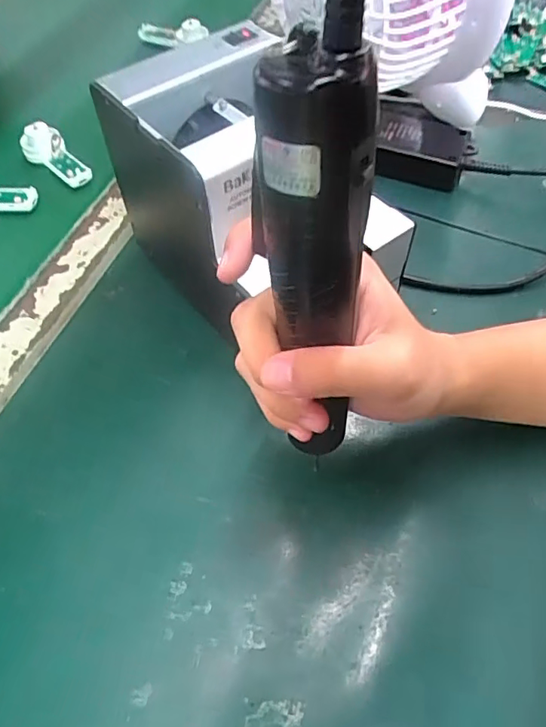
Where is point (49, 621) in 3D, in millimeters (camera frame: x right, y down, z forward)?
(-125, 144, 292)

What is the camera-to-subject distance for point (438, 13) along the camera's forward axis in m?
0.46

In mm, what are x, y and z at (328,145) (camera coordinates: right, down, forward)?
(18, -73, 178)

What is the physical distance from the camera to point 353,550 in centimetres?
31.2

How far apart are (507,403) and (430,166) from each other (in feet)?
0.91

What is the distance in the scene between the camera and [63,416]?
359 mm

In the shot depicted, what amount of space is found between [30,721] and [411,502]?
237 millimetres

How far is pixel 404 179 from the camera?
506mm

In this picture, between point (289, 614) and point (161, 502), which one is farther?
point (161, 502)

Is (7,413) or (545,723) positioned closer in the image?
(545,723)

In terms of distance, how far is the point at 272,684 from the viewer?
0.897 ft

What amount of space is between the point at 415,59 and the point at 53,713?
0.56 metres

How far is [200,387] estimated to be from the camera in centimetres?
37.6

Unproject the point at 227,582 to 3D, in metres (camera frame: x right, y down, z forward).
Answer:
(-0.026, 0.127, 0.303)

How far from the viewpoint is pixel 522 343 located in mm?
288

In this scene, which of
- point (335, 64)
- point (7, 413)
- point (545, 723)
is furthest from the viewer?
point (7, 413)

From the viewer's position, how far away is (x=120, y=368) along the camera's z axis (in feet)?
1.27

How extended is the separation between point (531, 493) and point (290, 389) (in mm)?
194

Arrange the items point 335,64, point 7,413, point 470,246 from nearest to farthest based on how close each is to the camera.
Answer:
1. point 335,64
2. point 7,413
3. point 470,246

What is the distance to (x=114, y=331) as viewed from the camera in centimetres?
40.9

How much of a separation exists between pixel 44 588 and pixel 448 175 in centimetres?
45.8

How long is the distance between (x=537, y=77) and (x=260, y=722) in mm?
693

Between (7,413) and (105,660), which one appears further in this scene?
(7,413)
